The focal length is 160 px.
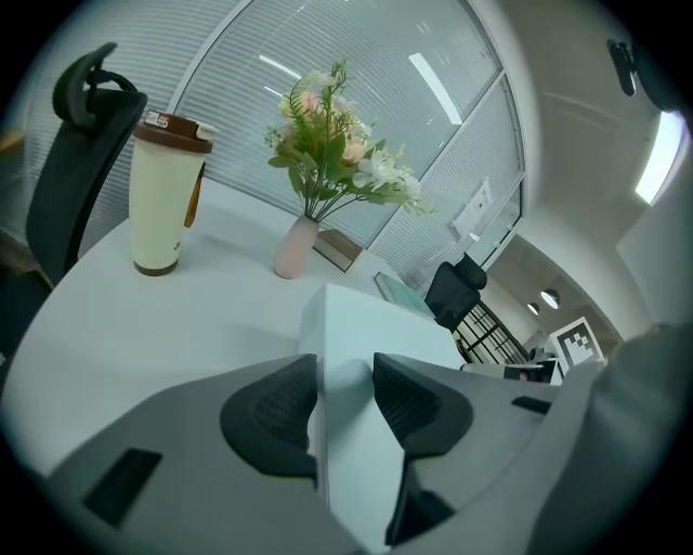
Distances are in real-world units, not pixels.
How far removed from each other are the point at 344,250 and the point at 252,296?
353 millimetres

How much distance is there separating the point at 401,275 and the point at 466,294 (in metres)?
0.558

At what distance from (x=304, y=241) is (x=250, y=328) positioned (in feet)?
0.554

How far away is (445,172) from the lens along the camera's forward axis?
81.9 cm

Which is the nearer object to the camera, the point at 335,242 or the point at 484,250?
the point at 335,242

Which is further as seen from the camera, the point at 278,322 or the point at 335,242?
the point at 335,242

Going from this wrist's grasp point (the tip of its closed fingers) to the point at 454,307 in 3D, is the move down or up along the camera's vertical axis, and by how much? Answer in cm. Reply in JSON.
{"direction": "down", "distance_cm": 21.0}

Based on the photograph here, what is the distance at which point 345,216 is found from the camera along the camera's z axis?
0.805 m

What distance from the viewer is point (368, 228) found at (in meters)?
0.901

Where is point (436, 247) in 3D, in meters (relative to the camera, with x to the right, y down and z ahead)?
(0.765, -0.224, 1.266)

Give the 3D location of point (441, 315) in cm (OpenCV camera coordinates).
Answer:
(74.7, 32.6, 115.9)

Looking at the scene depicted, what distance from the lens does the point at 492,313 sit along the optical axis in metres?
2.008

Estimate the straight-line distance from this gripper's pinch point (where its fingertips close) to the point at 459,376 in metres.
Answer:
0.069

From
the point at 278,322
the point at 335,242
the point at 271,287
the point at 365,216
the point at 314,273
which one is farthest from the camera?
the point at 365,216

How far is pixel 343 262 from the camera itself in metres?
0.515

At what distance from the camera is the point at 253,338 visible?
0.190 m

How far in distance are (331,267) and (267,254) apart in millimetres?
203

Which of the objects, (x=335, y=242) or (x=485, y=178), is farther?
(x=485, y=178)

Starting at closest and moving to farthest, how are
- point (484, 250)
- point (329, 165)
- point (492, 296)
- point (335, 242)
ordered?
point (329, 165)
point (335, 242)
point (484, 250)
point (492, 296)

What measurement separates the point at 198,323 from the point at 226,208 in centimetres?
37.4

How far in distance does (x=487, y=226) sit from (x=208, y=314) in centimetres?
213.6

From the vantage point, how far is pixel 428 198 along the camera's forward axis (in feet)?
2.977

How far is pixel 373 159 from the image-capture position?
0.616 feet

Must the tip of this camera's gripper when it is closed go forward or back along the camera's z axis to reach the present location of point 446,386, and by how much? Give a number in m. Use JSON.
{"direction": "back", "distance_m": 0.060}

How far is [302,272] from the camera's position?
38.1cm

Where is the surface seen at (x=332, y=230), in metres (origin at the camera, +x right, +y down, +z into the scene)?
(-0.053, -0.183, 0.666)

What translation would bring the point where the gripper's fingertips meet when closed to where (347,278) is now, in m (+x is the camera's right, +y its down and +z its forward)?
(-0.004, -0.042, 0.391)
